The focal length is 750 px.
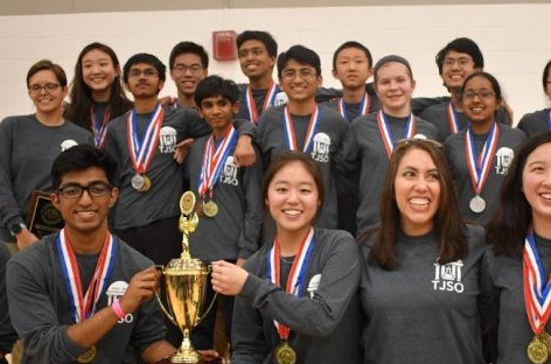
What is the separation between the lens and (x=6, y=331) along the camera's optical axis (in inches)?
122

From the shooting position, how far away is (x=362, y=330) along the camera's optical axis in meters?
2.80

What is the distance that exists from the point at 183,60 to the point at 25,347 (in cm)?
254

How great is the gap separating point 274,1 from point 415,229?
555 centimetres

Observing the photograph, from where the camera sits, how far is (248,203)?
3948mm

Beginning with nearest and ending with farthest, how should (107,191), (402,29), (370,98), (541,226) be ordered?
(541,226) < (107,191) < (370,98) < (402,29)

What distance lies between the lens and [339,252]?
271cm

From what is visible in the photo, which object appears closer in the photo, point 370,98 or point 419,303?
point 419,303

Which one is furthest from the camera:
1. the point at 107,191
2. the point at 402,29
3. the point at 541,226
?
the point at 402,29

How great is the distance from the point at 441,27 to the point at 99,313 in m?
5.78

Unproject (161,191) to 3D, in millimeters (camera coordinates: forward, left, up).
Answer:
(4246, 616, -56)

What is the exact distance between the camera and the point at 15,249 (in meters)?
4.30

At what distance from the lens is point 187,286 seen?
2683 millimetres

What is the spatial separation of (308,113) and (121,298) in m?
1.74

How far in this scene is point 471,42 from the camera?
14.7 ft

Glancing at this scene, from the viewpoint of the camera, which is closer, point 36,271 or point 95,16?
point 36,271

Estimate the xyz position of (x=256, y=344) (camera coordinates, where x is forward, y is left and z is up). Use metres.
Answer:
(2.95, 0.07, -0.64)

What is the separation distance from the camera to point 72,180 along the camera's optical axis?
9.50 ft

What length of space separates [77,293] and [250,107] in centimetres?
216

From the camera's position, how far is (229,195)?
3.99 metres

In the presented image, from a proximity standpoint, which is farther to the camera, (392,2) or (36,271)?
(392,2)

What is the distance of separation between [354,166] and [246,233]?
2.22 feet

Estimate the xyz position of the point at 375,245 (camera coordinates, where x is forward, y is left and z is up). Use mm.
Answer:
(2694, -361, -230)
